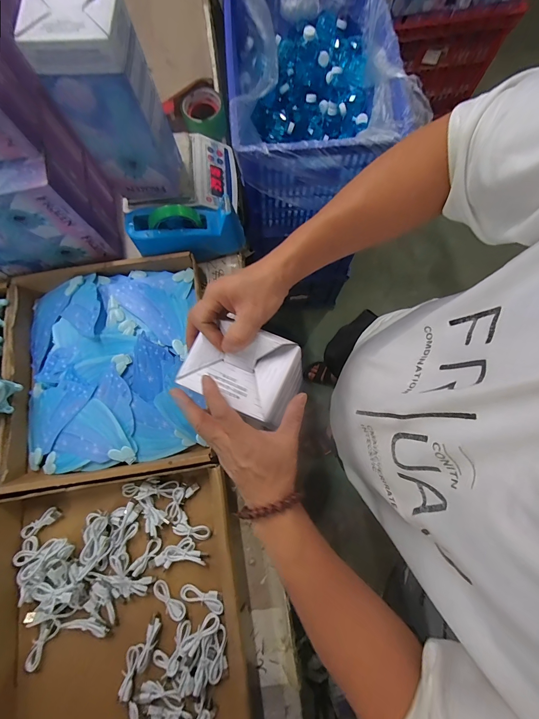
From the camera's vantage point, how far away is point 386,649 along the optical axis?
10.17 inches

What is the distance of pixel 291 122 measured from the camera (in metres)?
0.865

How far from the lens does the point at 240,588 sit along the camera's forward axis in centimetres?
50.2

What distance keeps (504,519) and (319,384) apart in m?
1.156

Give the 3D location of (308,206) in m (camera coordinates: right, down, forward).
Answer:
(0.096, -0.376, 0.758)

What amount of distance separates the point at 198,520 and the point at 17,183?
1.890 feet

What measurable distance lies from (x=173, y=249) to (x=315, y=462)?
96.5 cm

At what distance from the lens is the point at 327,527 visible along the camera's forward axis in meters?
1.383

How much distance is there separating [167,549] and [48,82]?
685 millimetres

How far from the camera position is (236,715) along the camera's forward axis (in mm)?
467

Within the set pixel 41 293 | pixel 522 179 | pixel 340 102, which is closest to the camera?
pixel 522 179

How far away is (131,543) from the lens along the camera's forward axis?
1.726 feet

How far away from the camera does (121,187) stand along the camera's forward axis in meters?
0.573

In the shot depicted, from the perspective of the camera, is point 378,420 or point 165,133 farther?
point 165,133

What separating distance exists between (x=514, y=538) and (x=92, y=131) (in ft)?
2.184

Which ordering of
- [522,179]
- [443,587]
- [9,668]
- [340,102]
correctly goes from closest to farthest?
[522,179] < [443,587] < [9,668] < [340,102]

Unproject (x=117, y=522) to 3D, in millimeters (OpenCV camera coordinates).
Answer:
(-252, 271, 527)

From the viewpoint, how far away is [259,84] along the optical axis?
73.5 cm

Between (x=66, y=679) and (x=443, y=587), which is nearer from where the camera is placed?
(x=443, y=587)

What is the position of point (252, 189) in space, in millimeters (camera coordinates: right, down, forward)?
(-37, -379, 690)

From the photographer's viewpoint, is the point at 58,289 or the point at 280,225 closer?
the point at 58,289

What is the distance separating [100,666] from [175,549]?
252 mm

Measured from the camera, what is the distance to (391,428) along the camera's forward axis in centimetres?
28.3
